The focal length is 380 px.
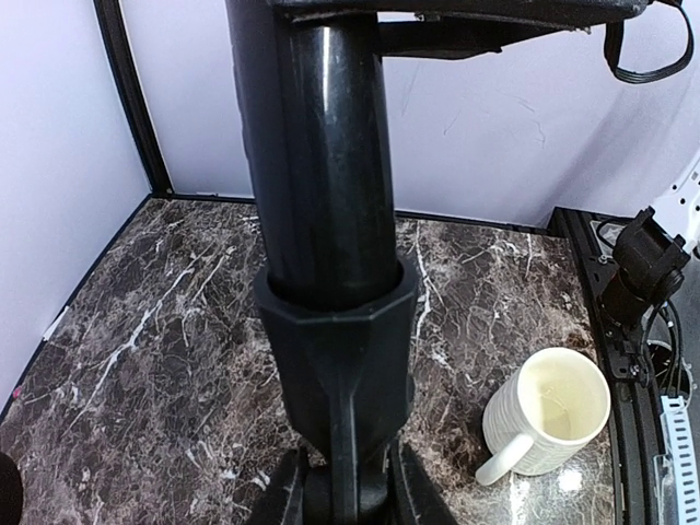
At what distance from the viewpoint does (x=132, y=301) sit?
45.0cm

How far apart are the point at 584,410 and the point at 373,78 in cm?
34.7

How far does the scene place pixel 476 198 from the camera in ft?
1.91

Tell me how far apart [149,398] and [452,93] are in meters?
0.54

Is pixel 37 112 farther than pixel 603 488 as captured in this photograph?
Yes

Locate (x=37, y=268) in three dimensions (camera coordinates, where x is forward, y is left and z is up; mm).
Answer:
(413, 431, -7)

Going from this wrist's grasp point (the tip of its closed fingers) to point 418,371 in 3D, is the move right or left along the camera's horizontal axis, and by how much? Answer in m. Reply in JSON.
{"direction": "right", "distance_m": 0.078}

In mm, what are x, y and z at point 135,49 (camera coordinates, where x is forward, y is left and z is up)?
(487, 341, 354)

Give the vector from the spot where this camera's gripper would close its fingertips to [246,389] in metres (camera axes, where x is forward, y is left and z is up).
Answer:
(0.273, 0.100, -0.076)

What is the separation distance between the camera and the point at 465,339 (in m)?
0.40

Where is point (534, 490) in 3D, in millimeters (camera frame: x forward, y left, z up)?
(273, -180, -210)

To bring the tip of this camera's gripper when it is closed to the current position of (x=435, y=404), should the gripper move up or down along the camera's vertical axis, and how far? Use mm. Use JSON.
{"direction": "down", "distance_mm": 85}

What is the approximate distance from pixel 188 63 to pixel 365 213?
0.58 meters

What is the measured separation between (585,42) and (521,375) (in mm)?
430

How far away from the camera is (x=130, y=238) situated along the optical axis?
0.54m

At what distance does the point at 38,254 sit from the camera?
1.355 feet

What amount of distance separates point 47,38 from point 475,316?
26.82 inches

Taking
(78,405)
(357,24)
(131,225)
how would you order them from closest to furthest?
(357,24) < (78,405) < (131,225)

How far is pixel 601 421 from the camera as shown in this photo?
0.776ft

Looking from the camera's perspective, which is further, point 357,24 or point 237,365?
point 237,365

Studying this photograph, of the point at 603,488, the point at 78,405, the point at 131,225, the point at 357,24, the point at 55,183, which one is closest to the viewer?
the point at 357,24

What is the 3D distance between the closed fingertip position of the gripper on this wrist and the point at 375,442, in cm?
2.0

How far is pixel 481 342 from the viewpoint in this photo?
39.1cm

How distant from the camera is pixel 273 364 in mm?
385

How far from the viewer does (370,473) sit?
0.07m

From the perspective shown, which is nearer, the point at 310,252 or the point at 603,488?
the point at 310,252

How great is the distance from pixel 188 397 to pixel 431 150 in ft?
1.53
